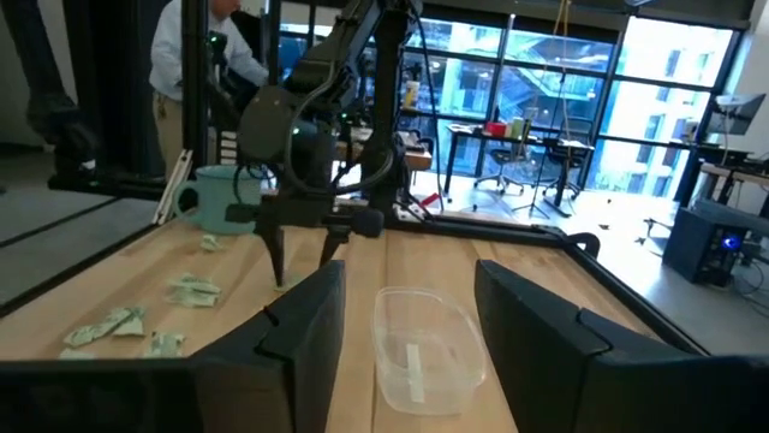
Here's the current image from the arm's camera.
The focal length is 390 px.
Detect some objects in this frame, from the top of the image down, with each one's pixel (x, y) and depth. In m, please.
- computer monitor: [733, 114]; 3.229 m
- office chair: [579, 128]; 4.193 m
- red container: [495, 129]; 3.683 m
- black desk: [457, 131]; 3.707 m
- office chair: [517, 152]; 3.766 m
- crumpled green paper: [209, 243]; 0.586 m
- black computer tower: [703, 249]; 2.775 m
- crumpled green paper: [190, 291]; 0.454 m
- crumpled green paper: [132, 326]; 0.372 m
- crumpled green paper: [162, 344]; 0.356 m
- crumpled green paper: [67, 354]; 0.332 m
- clear plastic container: [430, 356]; 0.395 m

